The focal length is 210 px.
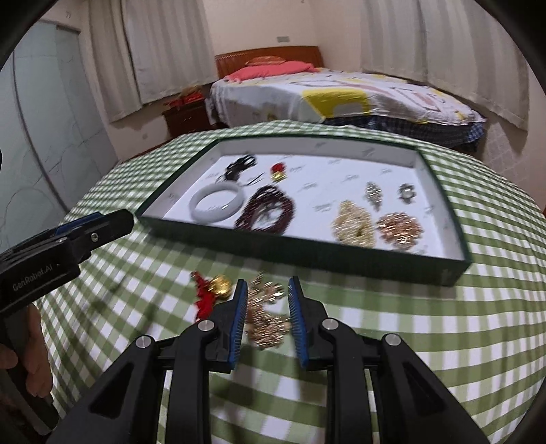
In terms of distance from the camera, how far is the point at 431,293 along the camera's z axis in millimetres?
123

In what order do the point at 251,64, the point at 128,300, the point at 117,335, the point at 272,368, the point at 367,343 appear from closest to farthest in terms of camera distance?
the point at 367,343 < the point at 272,368 < the point at 117,335 < the point at 128,300 < the point at 251,64

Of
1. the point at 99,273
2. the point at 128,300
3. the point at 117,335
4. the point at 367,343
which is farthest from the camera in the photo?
the point at 99,273

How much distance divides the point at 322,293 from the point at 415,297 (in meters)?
0.08

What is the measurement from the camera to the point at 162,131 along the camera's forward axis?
2.06 metres

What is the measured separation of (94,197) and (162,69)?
7.066 ft

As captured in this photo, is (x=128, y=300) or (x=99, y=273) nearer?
(x=128, y=300)

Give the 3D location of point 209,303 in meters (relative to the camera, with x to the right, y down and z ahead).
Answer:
(-0.043, 0.052, 0.147)

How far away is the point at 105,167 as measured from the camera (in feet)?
5.45

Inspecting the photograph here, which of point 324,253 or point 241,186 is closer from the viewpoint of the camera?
point 324,253

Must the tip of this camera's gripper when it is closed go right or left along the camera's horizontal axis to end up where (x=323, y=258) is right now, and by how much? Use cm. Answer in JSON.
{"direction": "right", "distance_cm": 4.0}

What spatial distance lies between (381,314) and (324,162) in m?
0.22

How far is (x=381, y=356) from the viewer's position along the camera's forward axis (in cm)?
6.1

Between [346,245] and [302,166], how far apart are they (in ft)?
0.59

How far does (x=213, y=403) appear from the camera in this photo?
0.10 m

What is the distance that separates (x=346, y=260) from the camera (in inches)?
5.54

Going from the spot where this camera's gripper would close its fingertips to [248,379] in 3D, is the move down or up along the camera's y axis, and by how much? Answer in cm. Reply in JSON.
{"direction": "down", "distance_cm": 5.6}

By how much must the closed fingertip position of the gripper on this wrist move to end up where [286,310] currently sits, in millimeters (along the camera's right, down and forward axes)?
(13, 18, 13)

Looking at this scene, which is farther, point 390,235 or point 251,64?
point 251,64

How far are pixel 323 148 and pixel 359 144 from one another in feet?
0.18

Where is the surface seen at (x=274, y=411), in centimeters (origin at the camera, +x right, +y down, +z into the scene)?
(0.5, 10.7, 9.2)

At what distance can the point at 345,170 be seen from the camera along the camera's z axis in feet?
0.84

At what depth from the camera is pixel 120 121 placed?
5.748 feet

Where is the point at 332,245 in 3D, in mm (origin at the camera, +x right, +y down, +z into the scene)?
(43, 8, 133)

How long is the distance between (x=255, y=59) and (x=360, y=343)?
8.193 feet

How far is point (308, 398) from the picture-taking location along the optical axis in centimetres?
9.5

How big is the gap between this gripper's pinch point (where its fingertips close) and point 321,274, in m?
0.05
